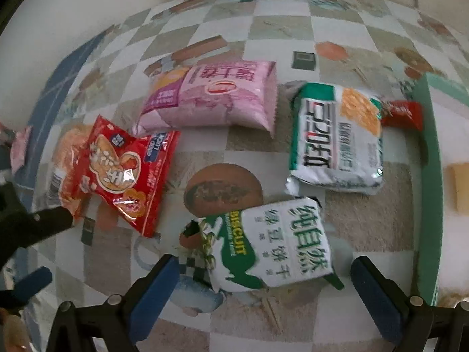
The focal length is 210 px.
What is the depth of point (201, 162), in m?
0.136
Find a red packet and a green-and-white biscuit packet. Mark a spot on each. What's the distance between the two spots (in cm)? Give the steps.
Red packet: pixel (126, 173), depth ≈ 11.0 cm
Green-and-white biscuit packet: pixel (277, 244), depth ≈ 9.5 cm
Offset in the image plane ≈ 10.1 cm
Depth offset = 11.0 - 9.5 = 1.5 cm
Straight-line distance = √(offset in the image plane² + depth offset²) = √(10.1² + 1.5²) = 10.2 cm
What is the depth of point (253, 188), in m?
0.128
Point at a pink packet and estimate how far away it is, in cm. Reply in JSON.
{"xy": [216, 96], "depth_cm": 10.6}
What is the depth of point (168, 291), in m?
0.090
